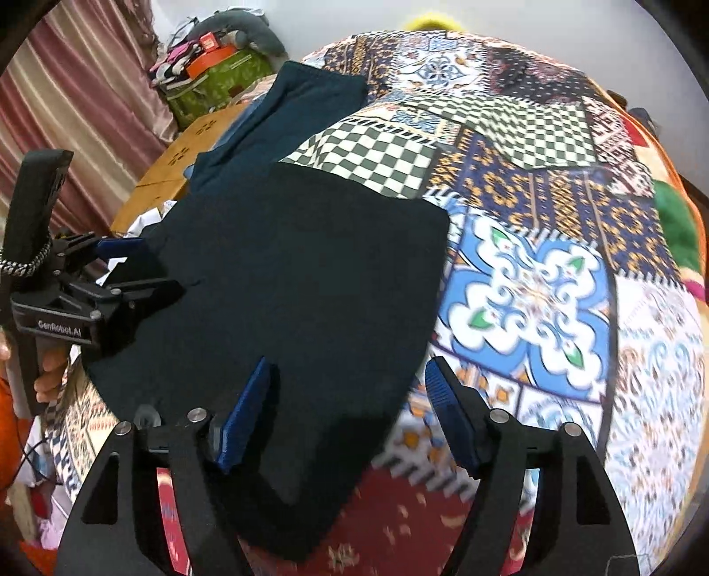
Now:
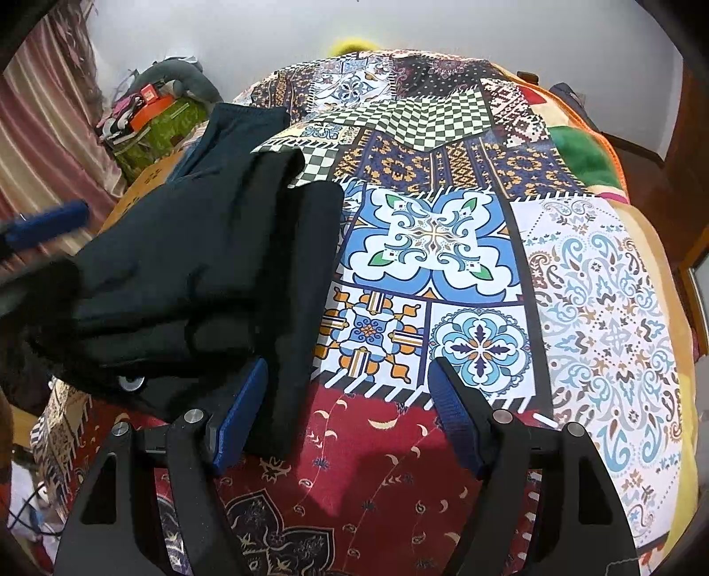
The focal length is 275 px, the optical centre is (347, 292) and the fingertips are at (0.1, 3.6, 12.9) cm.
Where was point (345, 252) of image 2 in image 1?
[444, 302]
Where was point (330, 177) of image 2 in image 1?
[425, 183]
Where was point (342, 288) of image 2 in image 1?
[439, 354]
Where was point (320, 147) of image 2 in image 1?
[414, 140]
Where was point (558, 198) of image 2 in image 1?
[658, 285]
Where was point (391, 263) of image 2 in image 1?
[492, 327]
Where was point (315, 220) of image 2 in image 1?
[419, 255]
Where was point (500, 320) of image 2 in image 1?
[579, 419]
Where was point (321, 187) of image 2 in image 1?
[426, 210]
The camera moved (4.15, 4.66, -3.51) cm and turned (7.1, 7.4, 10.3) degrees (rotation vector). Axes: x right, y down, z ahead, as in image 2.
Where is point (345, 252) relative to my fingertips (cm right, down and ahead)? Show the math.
Same point in image 1: (444, 302)
Lens distortion: small
With the camera's turn undone = (444, 302) rotated by (-7.1, -7.4, -10.3) degrees = (410, 321)
Disparity in y = 321 - 252 = 69 px
Pixels from centre = 321 - 292 = 29 px
Depth = (focal length · move down - pixels from centre · move ahead) / disparity = (275 · 4.66 - 29 · (-3.51)) / 69 = (1281.5 - (-101.79)) / 69 = 1383.29 / 69 = 20.0 cm
Right of the camera = (x - centre x) · depth / focal length = (345 - 347) · 20.0 / 275 = -0.1 cm
Down from the camera = (y - centre y) · depth / focal length = (252 - 292) · 20.0 / 275 = -2.9 cm
Offset = (right, down, depth) - fingertips = (-0.1, -2.9, 20.0) - (0.1, 3.6, 12.9) = (-0.2, -6.5, 7.1) cm
Between the fingers? no
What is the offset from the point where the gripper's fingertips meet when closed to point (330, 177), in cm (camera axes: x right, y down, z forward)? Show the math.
Same point in image 1: (425, 183)
Lens distortion: too large to triangulate
Estimated depth ≈ 27.4 cm
Right of the camera ≈ -1.9 cm
Down from the camera ≈ -12.3 cm
Offset = (right, down, depth) - fingertips = (-1.9, -12.3, 27.4) - (0.1, 3.6, 12.9) = (-2.0, -15.9, 14.5) cm
Between the fingers? no
